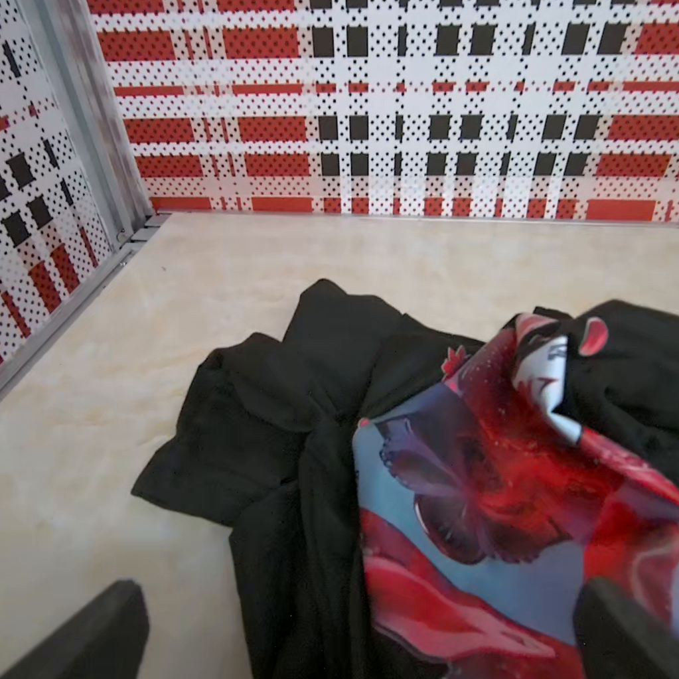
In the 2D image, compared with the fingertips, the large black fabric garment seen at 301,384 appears higher.
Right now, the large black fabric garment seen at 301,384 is 13 cm from the gripper tips.
